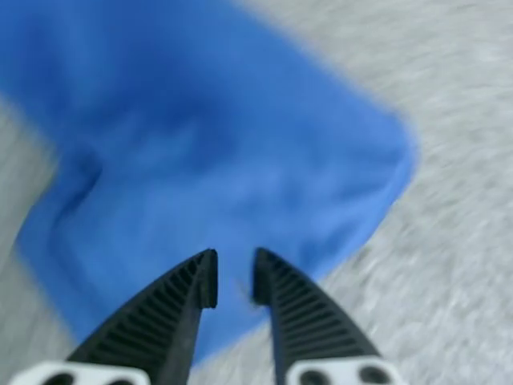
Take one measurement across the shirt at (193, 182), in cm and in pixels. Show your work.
Real size ≈ 22.1 cm
Edge pixels: (53, 182), (409, 182)
Size in pixels = 409 - 53 = 356 px
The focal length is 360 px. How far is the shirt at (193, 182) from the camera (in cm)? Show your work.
Distance = focal length · real size / size in pixels = 360 · 22.1 / 356 = 22.3 cm
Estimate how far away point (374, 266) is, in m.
0.23
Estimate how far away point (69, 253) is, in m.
0.20
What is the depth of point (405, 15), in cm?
26.0
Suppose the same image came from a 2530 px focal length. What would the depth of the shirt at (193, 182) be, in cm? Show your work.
Distance = focal length · real size / size in pixels = 2530 · 22.1 / 356 = 157.1 cm
